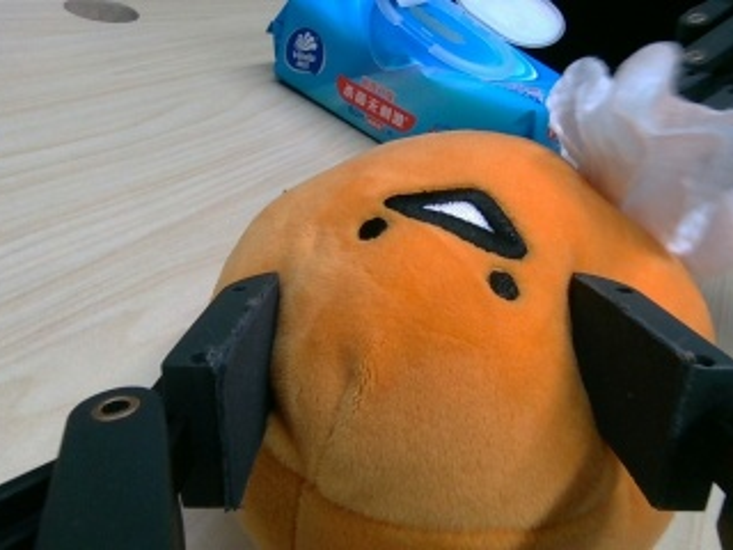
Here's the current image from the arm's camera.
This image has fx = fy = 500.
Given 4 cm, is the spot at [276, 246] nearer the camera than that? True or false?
False.
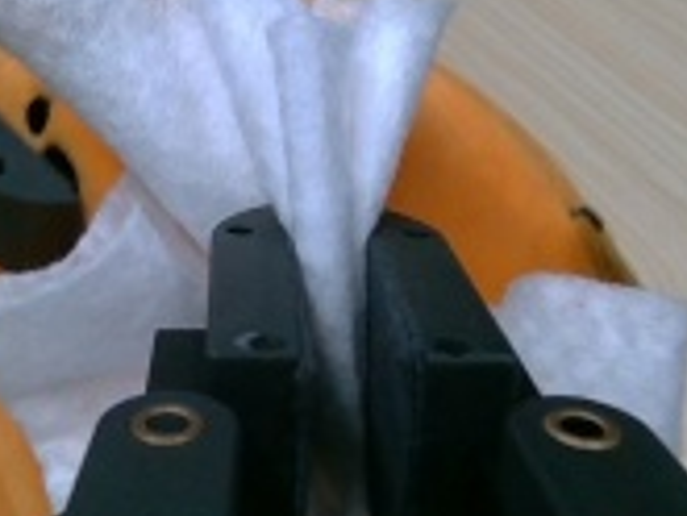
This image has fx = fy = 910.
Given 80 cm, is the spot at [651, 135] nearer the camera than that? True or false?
True.
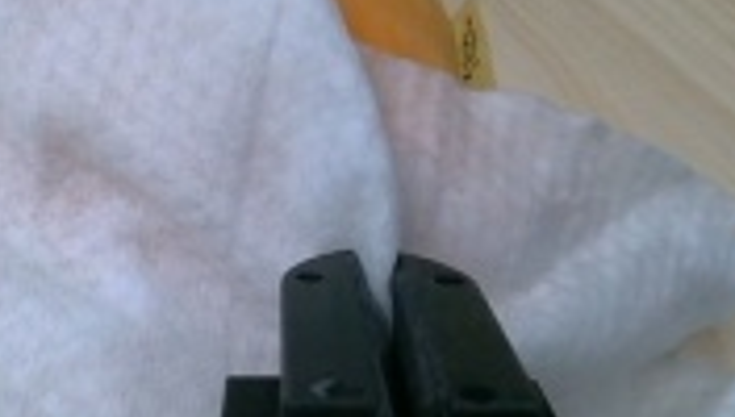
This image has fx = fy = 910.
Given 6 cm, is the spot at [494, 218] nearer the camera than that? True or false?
False.
